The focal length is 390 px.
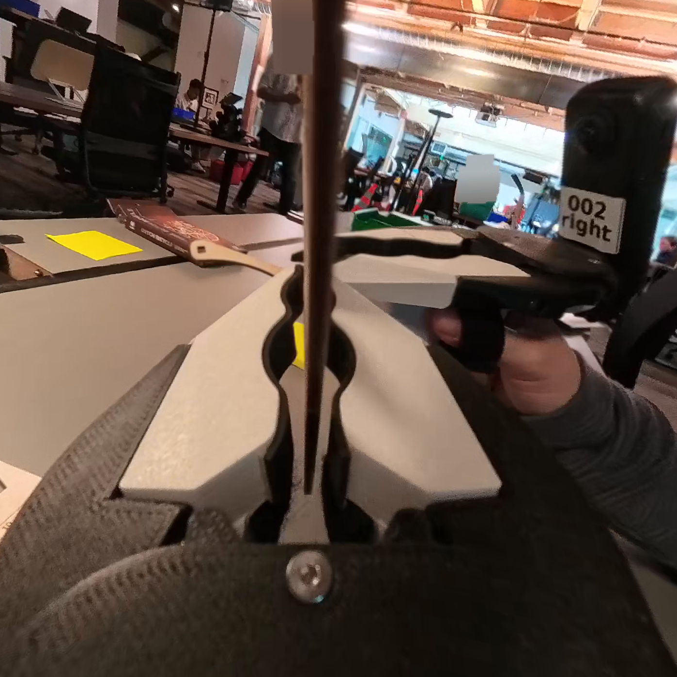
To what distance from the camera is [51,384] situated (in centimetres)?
24.5

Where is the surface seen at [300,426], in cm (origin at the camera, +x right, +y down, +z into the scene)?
(-2.9, 6.3, 29.2)

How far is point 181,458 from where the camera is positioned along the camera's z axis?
69 mm

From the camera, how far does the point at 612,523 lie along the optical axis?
0.879 ft

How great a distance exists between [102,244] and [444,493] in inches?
20.86

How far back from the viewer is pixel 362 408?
3.17 inches

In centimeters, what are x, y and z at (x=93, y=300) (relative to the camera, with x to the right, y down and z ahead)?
(-23.0, -3.8, 34.9)

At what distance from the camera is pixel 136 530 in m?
0.06

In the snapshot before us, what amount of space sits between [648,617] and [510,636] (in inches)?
0.83

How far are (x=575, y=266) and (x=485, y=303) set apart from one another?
55mm

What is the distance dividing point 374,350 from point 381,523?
3.7 centimetres

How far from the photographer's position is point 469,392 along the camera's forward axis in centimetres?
8.6

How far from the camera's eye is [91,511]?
0.06m

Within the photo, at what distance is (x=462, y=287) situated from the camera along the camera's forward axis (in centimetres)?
16.8

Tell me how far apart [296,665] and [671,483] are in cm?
27.7

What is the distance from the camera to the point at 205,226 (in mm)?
683

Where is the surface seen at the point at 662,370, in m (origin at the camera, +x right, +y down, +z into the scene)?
(2.866, 0.252, 3.702)
